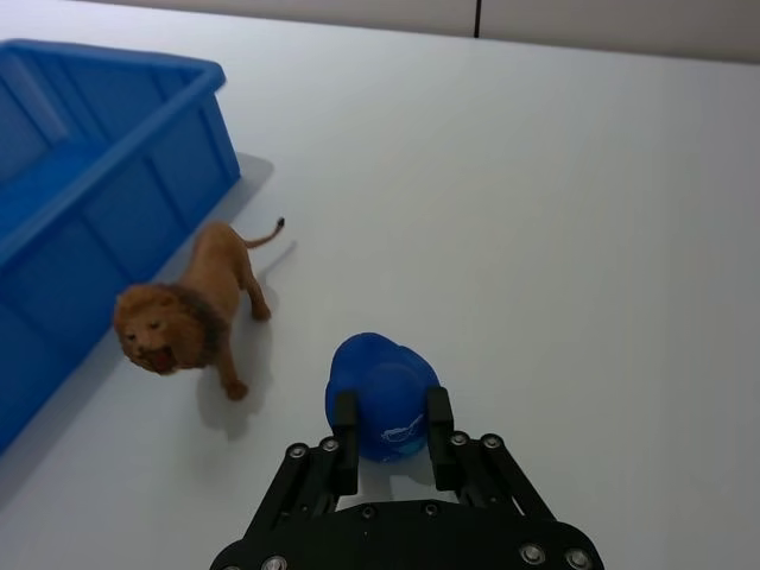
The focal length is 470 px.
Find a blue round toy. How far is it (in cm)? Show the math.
Location: (388, 377)
Edges: (366, 457), (392, 340)
Span in the image = sqrt((392 - 366)^2 + (457 - 340)^2) = 120 px
Real span: about 4.4 cm
Depth = focal length * real span / span in the image = 470 * 4.4 / 120 = 17.2 cm
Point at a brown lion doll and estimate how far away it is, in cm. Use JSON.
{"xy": [172, 327], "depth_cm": 16.1}
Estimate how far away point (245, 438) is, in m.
0.199
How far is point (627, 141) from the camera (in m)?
0.305
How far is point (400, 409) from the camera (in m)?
0.166
